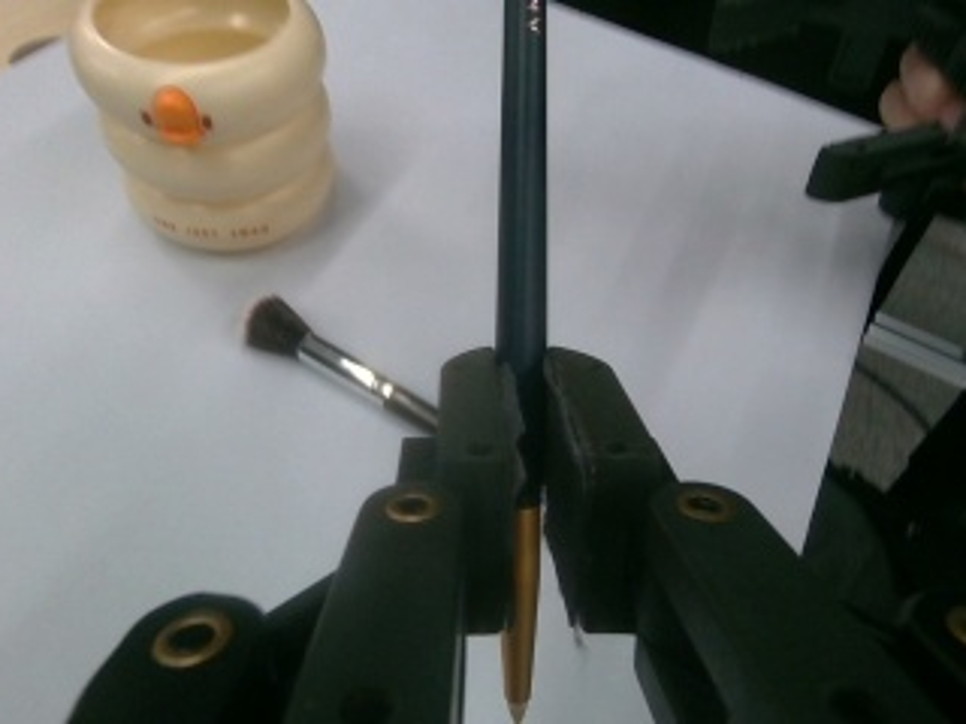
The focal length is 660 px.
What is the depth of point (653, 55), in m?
0.46
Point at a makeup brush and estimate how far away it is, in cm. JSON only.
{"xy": [279, 333], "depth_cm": 28.8}
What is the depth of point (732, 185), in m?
0.40
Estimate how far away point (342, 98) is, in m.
0.40
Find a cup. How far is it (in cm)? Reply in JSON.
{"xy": [197, 67], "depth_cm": 24.8}
